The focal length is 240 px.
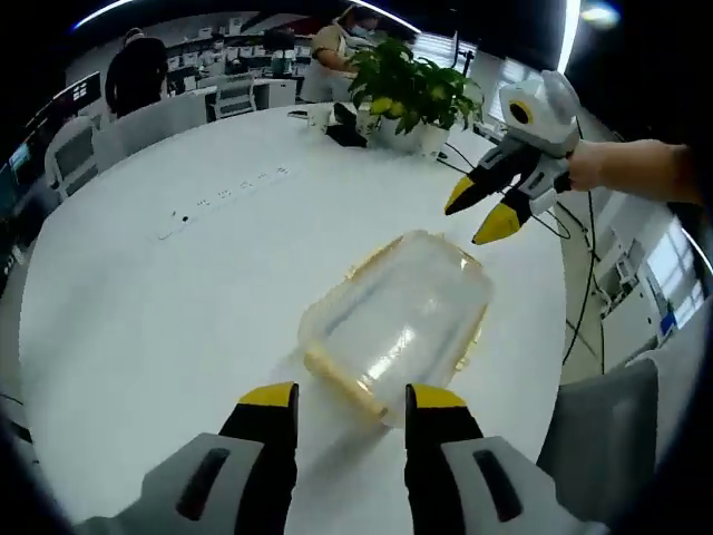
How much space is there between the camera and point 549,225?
0.544 m

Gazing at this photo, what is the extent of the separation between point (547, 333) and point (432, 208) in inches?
12.03

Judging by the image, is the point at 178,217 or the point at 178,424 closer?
the point at 178,424

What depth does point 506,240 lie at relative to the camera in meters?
0.405

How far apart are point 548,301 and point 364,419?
1.264 ft

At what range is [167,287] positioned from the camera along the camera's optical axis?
219mm

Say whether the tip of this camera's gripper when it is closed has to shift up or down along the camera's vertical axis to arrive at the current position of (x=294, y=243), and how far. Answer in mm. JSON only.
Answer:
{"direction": "up", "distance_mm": 93}

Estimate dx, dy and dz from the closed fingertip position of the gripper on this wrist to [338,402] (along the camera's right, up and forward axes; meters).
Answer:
(-0.009, -0.059, 0.060)

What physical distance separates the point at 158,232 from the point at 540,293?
2.134 ft

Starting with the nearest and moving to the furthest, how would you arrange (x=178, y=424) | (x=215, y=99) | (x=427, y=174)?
1. (x=178, y=424)
2. (x=427, y=174)
3. (x=215, y=99)

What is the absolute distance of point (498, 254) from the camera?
0.365 metres

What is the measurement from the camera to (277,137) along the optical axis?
535 mm

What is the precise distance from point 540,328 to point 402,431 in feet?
0.911

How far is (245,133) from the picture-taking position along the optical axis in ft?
1.799

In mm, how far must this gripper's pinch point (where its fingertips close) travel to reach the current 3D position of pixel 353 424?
91

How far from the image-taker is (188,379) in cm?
16.6

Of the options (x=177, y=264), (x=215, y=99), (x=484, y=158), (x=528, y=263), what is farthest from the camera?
(x=215, y=99)

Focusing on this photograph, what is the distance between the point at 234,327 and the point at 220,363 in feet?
0.134

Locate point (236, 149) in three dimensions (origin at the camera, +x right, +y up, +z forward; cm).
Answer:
(-27.9, 30.7, 46.3)

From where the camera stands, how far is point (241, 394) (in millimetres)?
172

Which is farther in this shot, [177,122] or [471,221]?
[177,122]

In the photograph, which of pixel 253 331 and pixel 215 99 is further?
pixel 215 99

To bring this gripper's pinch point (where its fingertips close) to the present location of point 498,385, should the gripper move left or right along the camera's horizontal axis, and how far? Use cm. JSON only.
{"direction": "right", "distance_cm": 17.2}

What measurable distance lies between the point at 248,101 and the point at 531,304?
3.226m

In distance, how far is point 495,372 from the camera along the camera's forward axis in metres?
0.221

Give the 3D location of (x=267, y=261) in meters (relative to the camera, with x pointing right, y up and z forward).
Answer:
(-0.100, 0.018, 0.268)

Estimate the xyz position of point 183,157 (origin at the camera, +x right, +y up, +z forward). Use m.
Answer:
(-0.426, 0.301, 0.426)
